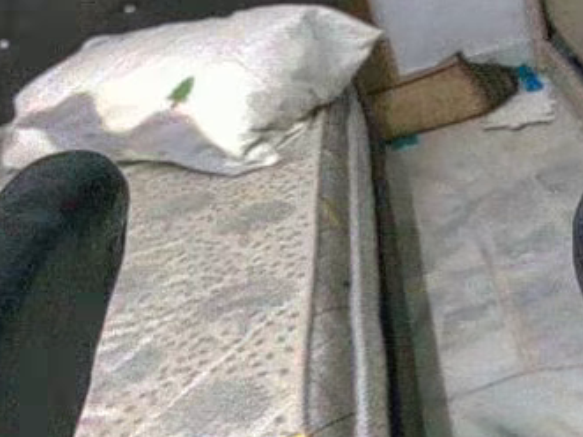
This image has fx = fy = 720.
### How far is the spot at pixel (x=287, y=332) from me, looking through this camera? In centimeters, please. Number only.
72.4

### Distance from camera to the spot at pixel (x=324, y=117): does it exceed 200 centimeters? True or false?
False

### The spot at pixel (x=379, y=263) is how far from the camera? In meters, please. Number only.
1.044

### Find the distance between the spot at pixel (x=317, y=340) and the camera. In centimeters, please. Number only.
70.9

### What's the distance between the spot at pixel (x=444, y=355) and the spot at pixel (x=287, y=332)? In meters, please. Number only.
0.533

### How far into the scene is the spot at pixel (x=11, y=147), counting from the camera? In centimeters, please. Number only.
130.3

